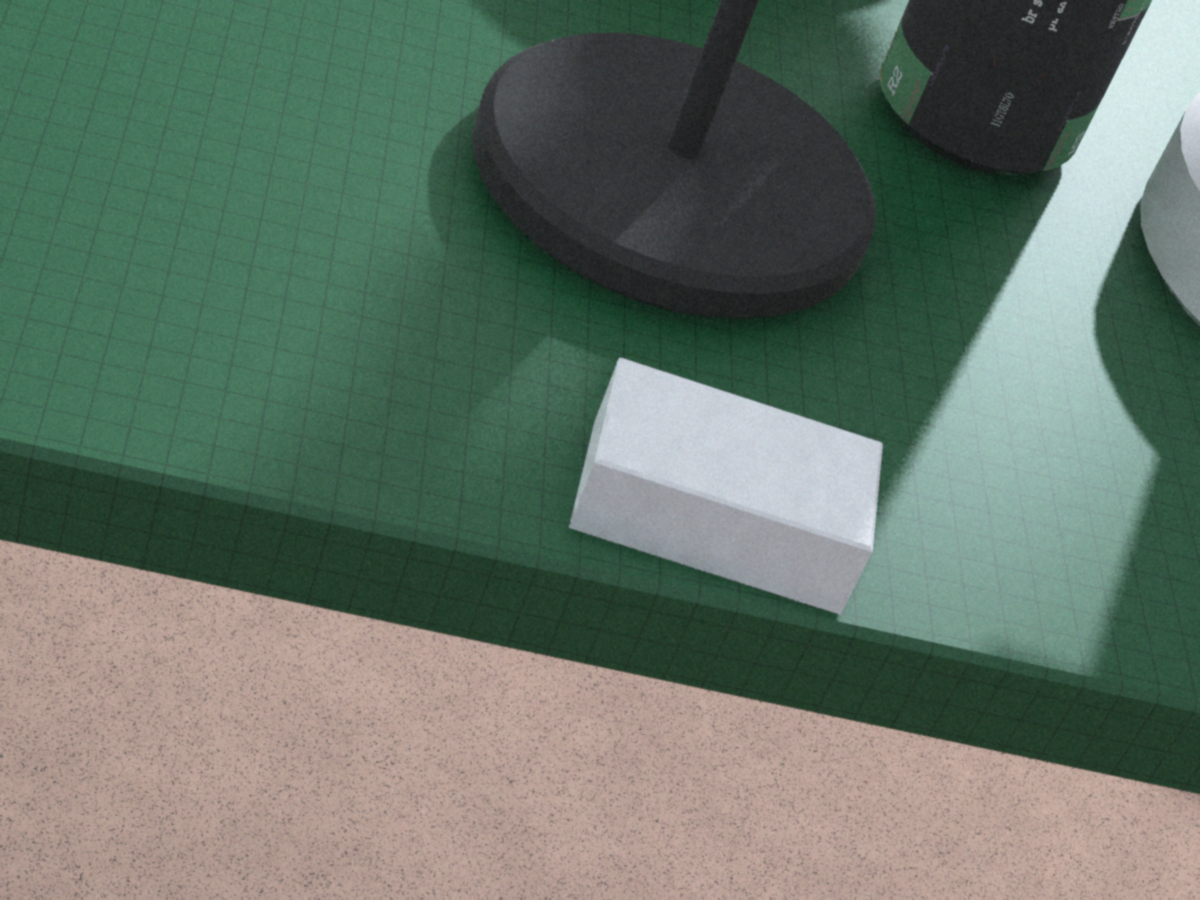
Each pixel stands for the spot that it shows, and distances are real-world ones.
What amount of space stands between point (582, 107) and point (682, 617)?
163 mm

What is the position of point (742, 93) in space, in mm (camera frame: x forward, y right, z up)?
(670, 39, 98)

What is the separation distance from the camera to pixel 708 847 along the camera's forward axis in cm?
175.3

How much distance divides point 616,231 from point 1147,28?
0.270m

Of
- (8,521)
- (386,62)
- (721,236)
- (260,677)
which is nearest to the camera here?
(8,521)

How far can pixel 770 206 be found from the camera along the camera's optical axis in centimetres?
63.4

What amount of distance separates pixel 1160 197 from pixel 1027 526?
0.144 meters

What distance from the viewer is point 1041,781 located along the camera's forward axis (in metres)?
1.897

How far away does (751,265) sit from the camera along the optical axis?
0.612 metres

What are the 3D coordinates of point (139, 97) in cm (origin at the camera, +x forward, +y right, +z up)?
(61.5, -11.6, 8.9)

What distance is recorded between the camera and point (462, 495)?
21.34 inches

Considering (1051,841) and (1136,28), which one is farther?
(1051,841)

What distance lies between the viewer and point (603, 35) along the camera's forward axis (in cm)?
67.2

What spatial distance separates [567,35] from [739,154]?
76 millimetres

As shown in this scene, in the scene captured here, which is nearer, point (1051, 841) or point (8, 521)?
point (8, 521)

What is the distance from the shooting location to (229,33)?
64.7 centimetres

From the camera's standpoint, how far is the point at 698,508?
53.4 centimetres

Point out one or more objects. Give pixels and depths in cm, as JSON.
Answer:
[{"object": "box", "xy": [730, 487], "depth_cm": 53.5}]
